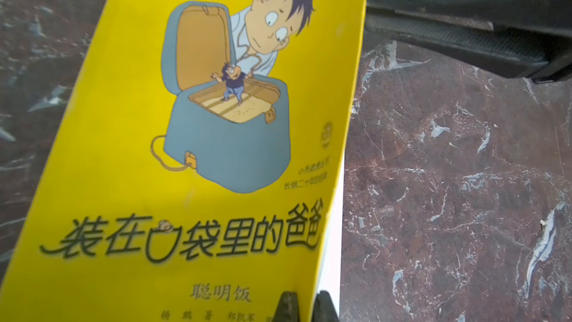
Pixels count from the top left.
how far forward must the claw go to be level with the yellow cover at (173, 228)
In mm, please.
about 25 millimeters

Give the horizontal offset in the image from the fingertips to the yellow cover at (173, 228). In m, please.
left by 0.060 meters

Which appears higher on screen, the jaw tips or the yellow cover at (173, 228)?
the yellow cover at (173, 228)

